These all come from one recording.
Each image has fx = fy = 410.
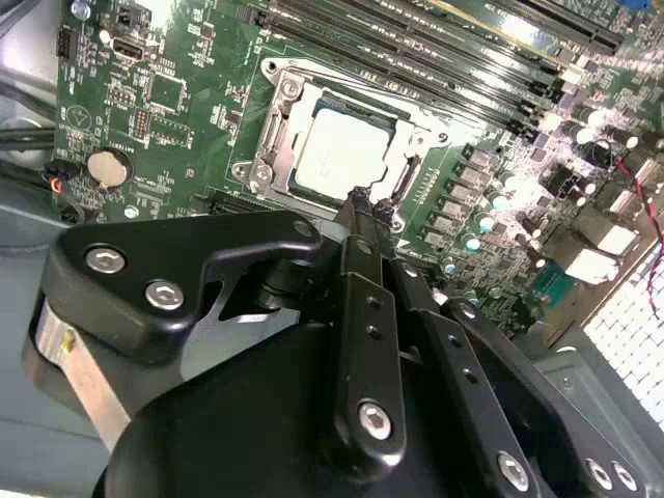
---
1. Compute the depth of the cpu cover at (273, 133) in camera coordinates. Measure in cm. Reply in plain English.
Close to 21.1 centimetres.
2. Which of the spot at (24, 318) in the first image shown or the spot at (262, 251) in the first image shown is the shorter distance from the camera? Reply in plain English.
The spot at (262, 251) in the first image shown, I think.
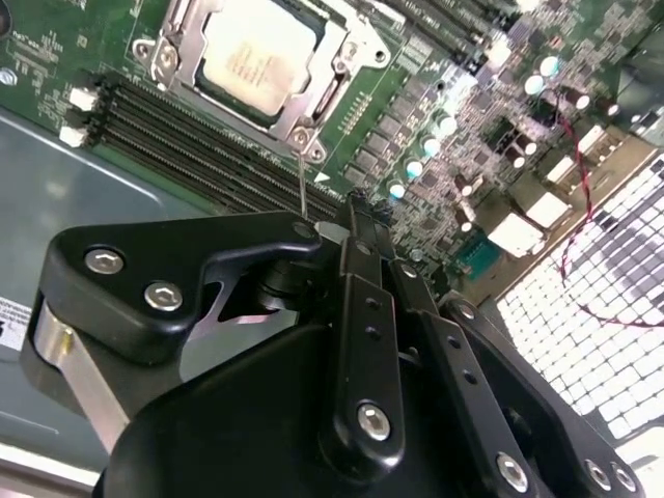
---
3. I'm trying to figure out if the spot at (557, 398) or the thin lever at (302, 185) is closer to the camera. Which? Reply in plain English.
That would be the spot at (557, 398).
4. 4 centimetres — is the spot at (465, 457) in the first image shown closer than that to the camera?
No.
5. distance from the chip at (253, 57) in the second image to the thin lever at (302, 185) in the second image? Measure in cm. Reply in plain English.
I get 6.7 centimetres.
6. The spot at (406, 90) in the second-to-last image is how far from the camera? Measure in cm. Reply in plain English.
Estimated at 20.2 centimetres.
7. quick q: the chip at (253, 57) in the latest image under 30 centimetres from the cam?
Yes.
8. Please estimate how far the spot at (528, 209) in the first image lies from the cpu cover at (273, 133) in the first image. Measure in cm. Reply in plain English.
15.0 centimetres or so.
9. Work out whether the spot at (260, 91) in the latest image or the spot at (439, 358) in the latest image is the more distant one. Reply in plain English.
The spot at (260, 91) in the latest image is the farther one.
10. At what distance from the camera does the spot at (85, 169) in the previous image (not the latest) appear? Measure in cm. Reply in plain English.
Close to 22.5 centimetres.
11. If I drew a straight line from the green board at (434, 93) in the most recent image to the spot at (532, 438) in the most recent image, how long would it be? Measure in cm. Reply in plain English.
15.6 centimetres or so.
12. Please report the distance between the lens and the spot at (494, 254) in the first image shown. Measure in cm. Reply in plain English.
It's about 25.1 centimetres away.
